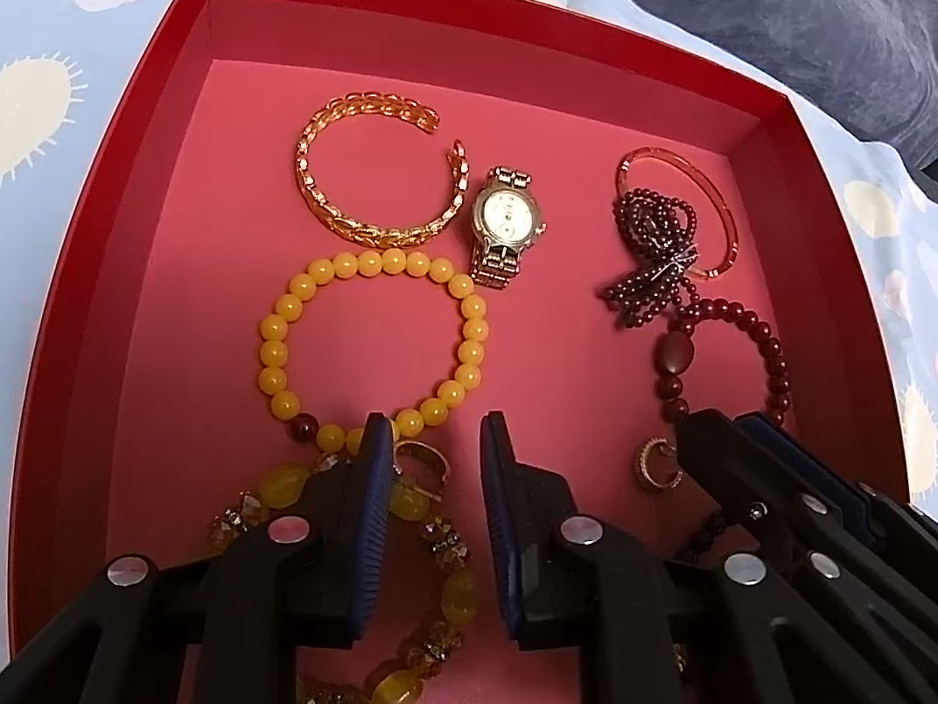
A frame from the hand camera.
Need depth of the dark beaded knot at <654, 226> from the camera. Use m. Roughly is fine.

0.18

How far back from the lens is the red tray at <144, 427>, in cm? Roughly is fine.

12

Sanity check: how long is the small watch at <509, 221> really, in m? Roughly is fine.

0.04

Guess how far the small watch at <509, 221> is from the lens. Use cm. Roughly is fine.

16

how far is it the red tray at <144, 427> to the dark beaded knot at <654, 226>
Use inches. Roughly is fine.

7

